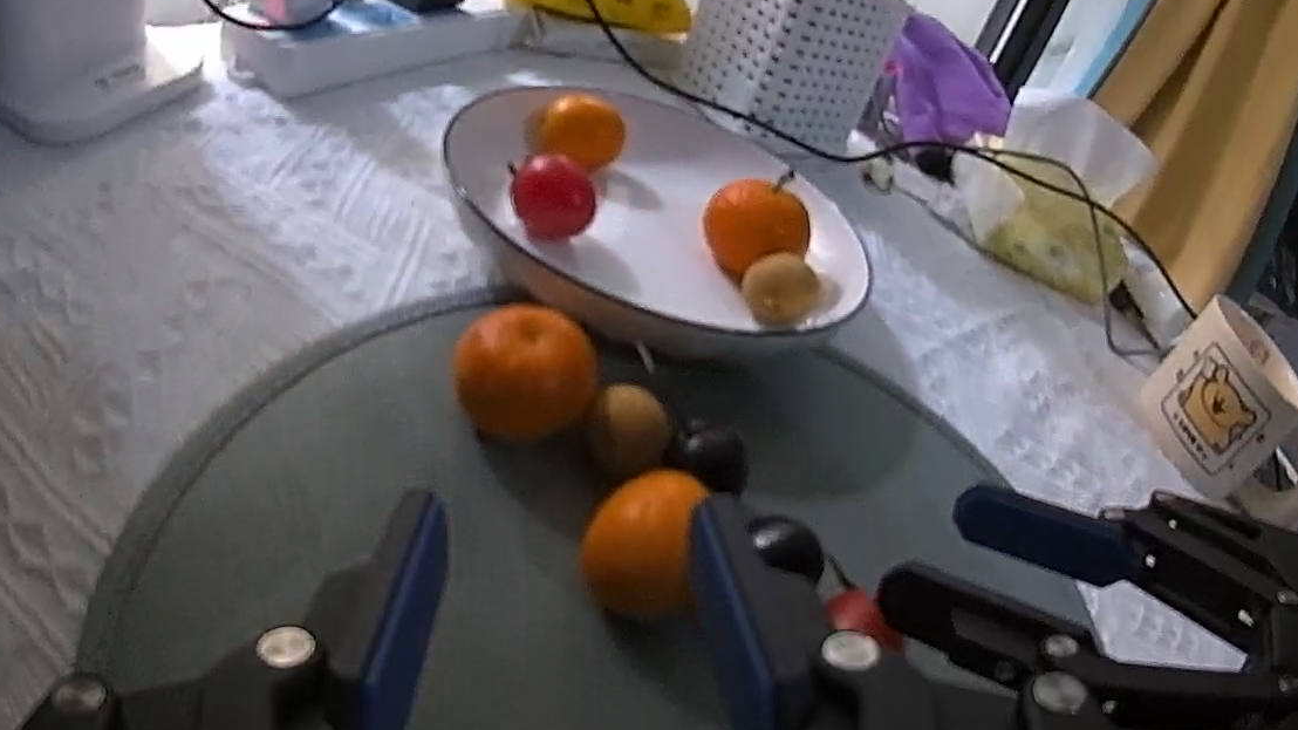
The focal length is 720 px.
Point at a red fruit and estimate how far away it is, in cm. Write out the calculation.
Location: (555, 200)
Edge pixels: (553, 154), (553, 239)
Span in pixels = 239 - 154 = 85 px
True span ≈ 3.0 cm
Depth = focal length * true span / span in pixels = 720 * 3.0 / 85 = 25.4 cm
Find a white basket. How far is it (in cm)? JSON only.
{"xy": [790, 47], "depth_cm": 35.6}
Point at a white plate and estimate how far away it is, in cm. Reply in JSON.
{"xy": [640, 274], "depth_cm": 27.0}
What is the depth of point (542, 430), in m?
0.189
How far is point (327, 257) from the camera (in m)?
0.242
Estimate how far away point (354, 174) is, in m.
0.283
